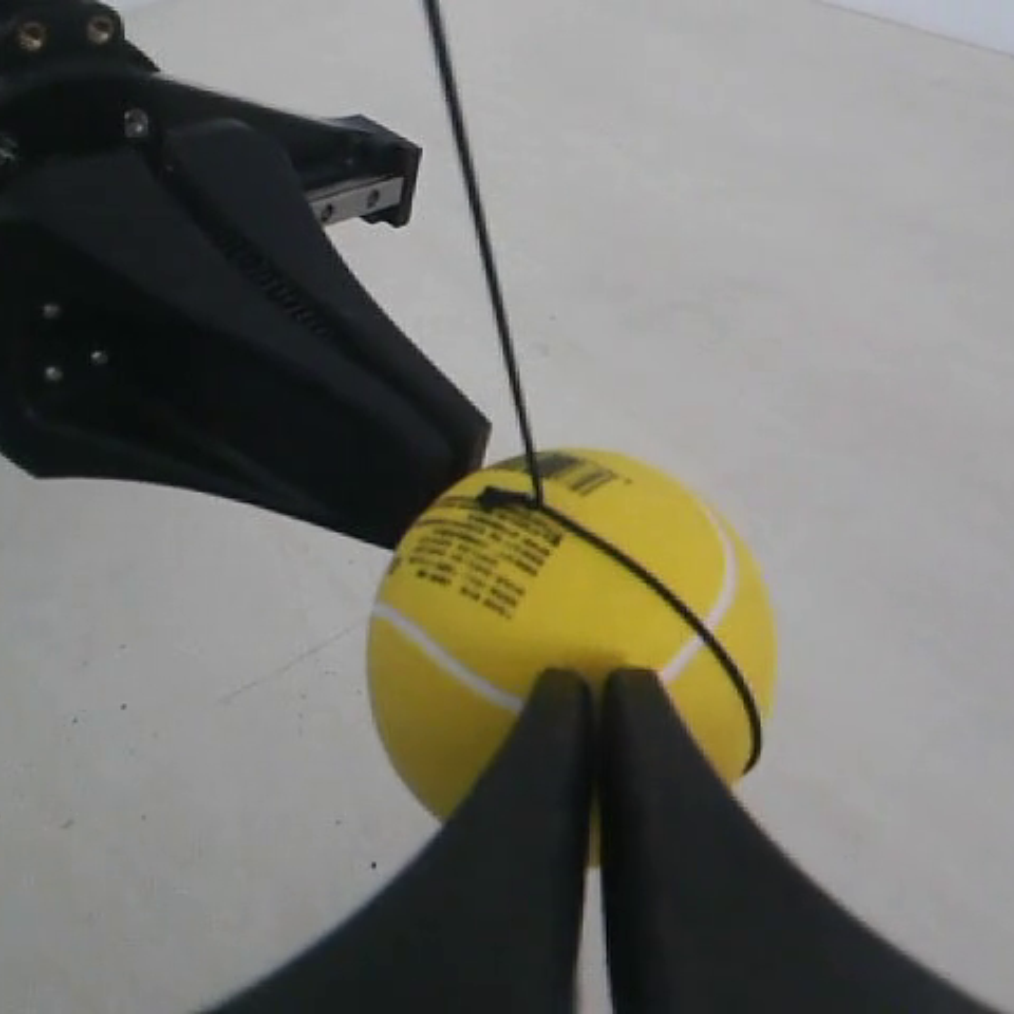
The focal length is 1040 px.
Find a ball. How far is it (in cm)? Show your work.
Location: (571, 579)
Endpoints: (367, 651), (770, 601)
Size in the image = √((770 - 367)² + (651 - 601)²) = 406 px
True size ≈ 4.9 cm
Distance = focal length · true size / size in the image = 1040 · 4.9 / 406 = 12.6 cm
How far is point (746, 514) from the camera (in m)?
0.34
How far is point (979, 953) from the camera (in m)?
0.23
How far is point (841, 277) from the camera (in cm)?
45.0
